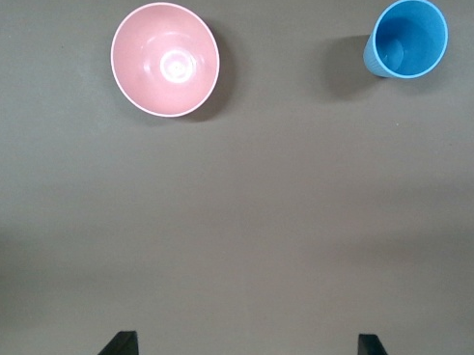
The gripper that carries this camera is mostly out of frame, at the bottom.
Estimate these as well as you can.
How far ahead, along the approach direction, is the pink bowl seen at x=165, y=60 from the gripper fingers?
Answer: That'd be 36.7 centimetres.
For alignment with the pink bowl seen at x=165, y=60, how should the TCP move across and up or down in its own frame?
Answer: Move 13.6 centimetres to the left and 21.6 centimetres up.
